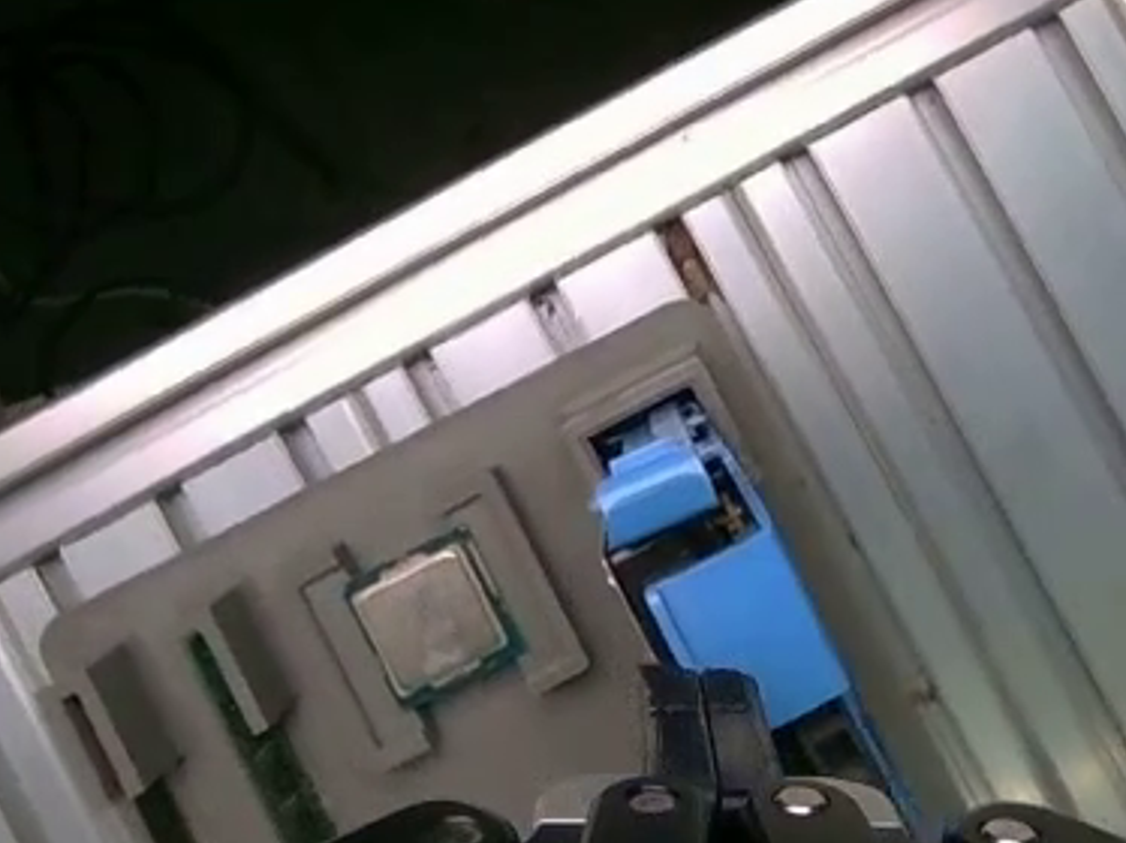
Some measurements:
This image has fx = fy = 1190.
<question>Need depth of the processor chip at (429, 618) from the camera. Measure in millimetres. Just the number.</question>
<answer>309</answer>
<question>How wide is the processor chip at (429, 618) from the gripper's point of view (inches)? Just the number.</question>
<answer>1.3</answer>
